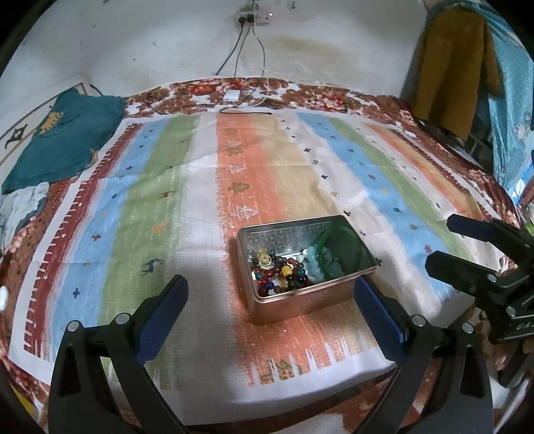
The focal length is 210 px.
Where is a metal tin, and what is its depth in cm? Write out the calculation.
Location: (288, 238)
Opposite edges: (298, 220), (317, 310)
Span in the image = √((317 − 298)² + (310 − 220)²) = 92 px
True span ≈ 11.0 cm
Depth = focal length × true span / span in the image = 210 × 11.0 / 92 = 25.1 cm
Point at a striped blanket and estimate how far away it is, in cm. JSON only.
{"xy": [164, 202], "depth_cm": 33.4}
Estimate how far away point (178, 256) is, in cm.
25.9
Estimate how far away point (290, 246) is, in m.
0.278
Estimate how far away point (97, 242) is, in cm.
25.2
